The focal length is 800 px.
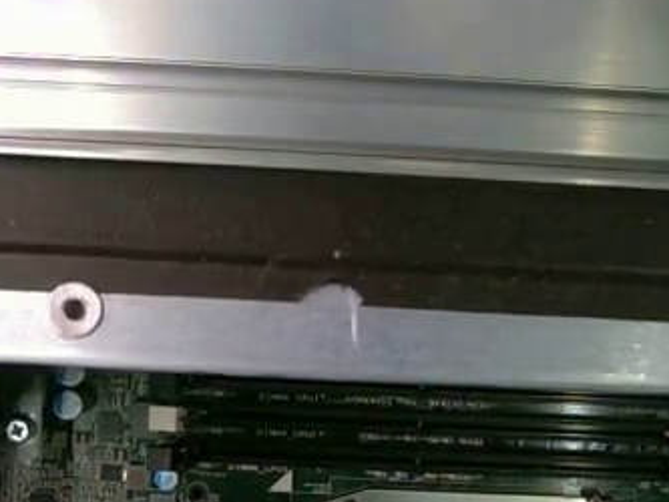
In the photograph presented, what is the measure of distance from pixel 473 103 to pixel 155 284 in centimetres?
20.3

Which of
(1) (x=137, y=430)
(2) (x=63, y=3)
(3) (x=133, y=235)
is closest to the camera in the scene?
(3) (x=133, y=235)

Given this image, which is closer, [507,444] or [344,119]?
[507,444]

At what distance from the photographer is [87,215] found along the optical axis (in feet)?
0.227

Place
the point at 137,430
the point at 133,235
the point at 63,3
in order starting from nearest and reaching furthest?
the point at 133,235 → the point at 137,430 → the point at 63,3

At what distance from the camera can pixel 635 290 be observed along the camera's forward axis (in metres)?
0.074

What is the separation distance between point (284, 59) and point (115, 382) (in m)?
0.113

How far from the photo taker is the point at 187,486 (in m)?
0.215

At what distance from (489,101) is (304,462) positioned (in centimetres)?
12.7

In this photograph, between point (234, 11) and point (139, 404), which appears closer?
point (139, 404)

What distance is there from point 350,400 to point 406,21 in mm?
121

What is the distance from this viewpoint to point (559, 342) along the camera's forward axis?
0.073 metres

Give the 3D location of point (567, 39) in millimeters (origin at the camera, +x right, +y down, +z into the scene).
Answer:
(73, -67, 259)

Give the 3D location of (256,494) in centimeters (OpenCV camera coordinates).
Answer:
(-2.2, 6.8, 21.6)

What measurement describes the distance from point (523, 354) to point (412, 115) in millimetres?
191

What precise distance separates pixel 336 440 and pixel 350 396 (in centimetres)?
1.3

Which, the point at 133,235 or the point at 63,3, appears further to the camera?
the point at 63,3

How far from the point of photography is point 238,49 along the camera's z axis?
253mm

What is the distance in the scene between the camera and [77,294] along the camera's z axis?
2.74 inches

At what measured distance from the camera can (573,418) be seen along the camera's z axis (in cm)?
22.2

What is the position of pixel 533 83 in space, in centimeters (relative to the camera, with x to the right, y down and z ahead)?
(6.3, -5.3, 25.8)

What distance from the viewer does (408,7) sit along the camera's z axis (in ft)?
0.839

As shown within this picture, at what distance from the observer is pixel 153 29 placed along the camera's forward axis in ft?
0.822
